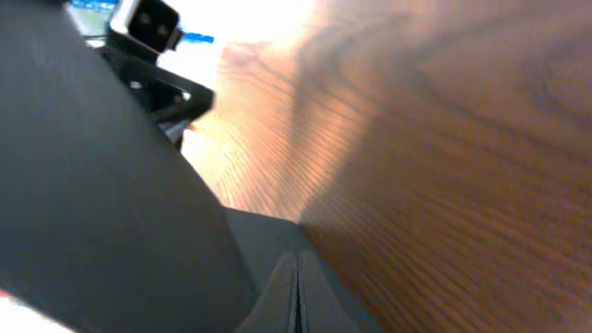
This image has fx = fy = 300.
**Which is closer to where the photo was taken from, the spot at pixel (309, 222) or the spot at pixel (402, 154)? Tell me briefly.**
The spot at pixel (402, 154) is the nearer one.

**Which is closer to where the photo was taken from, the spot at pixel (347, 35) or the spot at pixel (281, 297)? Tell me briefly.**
The spot at pixel (281, 297) is the nearer one.

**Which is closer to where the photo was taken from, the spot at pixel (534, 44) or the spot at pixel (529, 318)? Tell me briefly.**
The spot at pixel (529, 318) is the nearer one.

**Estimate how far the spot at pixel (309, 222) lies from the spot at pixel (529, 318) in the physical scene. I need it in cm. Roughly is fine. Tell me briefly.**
About 18 cm, straight-line.

